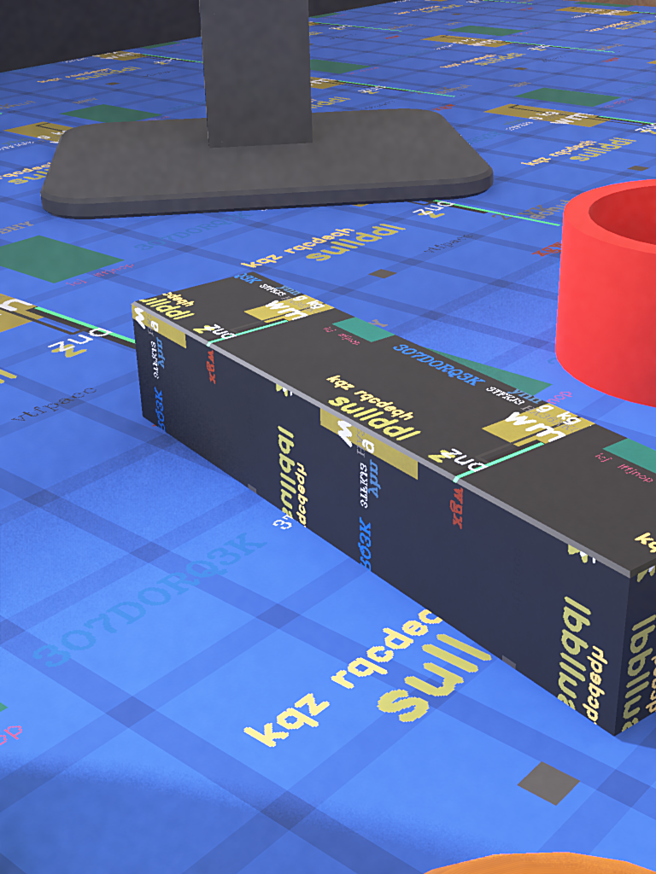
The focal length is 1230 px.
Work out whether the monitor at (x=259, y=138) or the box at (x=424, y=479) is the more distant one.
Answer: The monitor.
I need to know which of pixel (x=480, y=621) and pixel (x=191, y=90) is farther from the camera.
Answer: Pixel (x=191, y=90).
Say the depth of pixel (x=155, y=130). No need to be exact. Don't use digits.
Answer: Six hundred ninety-seven millimetres.
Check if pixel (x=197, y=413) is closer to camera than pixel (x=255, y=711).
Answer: No.
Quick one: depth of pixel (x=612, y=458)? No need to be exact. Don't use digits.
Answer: Two hundred sixty-four millimetres.
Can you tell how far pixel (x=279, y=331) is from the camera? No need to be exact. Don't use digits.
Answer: Three hundred thirty-six millimetres.
